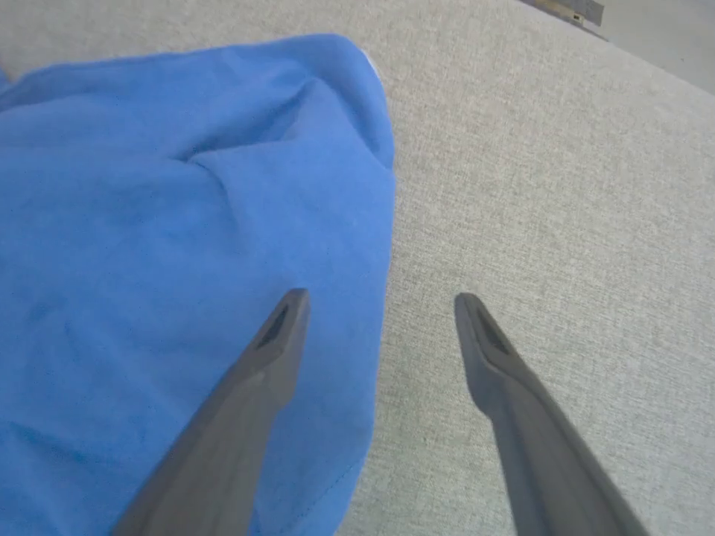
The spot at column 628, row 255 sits 16.8cm from the camera.
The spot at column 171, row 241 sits 13.4cm from the camera.
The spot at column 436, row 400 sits 14.5cm from the camera.
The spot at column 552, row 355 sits 15.4cm from the camera.
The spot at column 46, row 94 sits 13.4cm from the camera.
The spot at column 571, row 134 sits 17.7cm from the camera.
